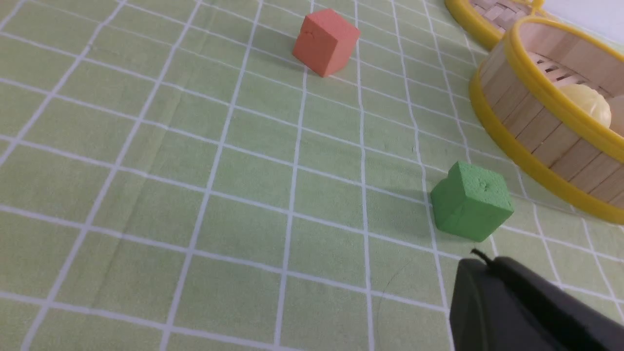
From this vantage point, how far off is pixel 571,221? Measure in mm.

354 mm

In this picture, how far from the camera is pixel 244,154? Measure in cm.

27.1 cm

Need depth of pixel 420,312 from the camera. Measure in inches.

9.5 in

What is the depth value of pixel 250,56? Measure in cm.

34.3 cm

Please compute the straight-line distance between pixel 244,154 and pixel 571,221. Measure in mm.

266 mm

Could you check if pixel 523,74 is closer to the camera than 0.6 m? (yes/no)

yes

